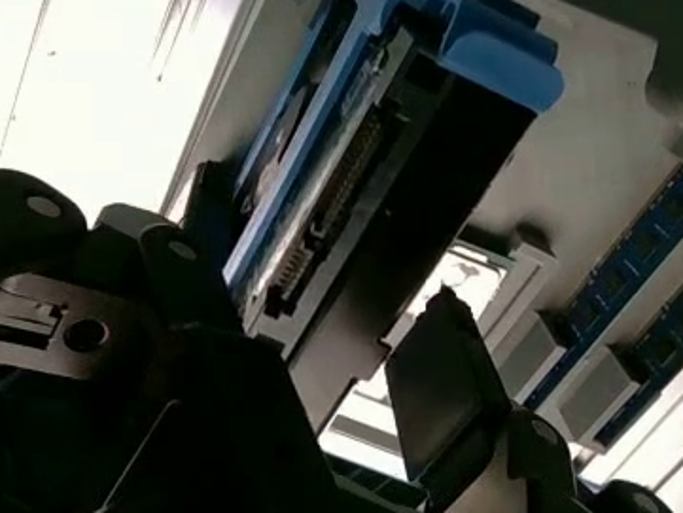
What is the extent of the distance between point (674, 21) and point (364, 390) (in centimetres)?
21.8

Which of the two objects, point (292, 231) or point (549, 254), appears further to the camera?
point (549, 254)

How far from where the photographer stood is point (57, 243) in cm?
9.9

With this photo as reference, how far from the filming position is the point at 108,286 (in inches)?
4.02

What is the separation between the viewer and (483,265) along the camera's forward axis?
11.08 inches

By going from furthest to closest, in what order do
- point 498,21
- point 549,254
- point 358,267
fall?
point 549,254, point 358,267, point 498,21

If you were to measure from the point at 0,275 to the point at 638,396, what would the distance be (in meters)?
0.267

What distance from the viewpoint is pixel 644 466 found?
0.355 meters

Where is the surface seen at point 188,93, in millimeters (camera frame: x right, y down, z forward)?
(-54, -57, 265)

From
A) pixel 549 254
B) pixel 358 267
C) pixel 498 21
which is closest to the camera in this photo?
pixel 498 21

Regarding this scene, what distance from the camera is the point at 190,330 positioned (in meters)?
0.093

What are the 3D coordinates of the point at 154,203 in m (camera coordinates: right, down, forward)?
(-0.071, -0.020, 0.281)

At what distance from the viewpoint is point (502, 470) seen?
0.367 feet

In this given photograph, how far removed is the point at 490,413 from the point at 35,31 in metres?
0.207

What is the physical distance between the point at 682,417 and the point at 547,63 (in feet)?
0.937

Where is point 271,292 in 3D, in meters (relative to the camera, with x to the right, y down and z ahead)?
(-0.012, 0.006, 0.127)

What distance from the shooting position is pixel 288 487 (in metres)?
0.075

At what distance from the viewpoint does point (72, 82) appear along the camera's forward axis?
0.260m

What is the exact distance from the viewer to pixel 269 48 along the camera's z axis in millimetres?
257

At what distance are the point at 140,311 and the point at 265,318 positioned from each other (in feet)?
0.099

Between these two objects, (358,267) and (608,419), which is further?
(608,419)

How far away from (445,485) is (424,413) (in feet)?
0.060

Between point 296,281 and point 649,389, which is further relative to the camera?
point 649,389
